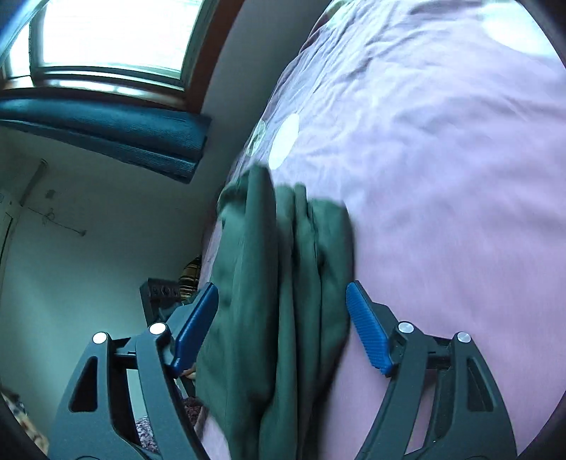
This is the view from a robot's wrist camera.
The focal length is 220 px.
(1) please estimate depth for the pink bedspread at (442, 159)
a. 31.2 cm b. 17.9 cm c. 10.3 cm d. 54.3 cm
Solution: c
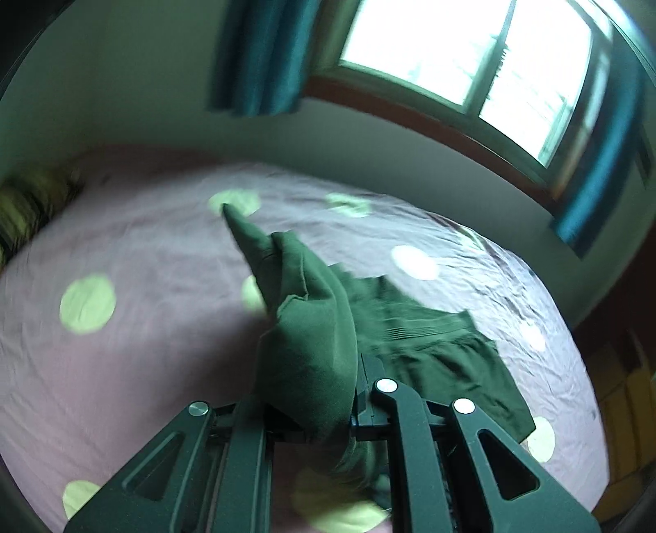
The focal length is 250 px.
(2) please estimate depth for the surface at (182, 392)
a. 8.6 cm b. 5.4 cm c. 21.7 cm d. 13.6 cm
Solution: c
